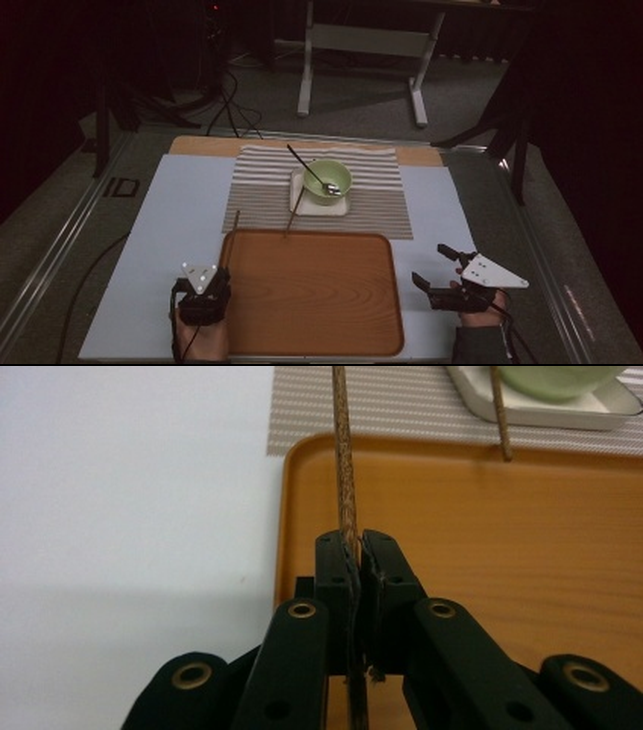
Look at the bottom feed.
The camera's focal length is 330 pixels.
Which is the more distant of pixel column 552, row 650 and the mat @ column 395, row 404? the mat @ column 395, row 404
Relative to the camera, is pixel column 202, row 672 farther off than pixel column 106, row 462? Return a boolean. false
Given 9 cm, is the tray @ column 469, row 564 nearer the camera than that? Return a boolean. false
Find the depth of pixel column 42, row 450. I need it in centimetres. 19.5 cm
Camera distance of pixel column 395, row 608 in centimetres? 7.7 cm
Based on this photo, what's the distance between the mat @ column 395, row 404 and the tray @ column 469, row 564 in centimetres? 15.4 cm
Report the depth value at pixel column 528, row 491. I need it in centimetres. 21.2 cm
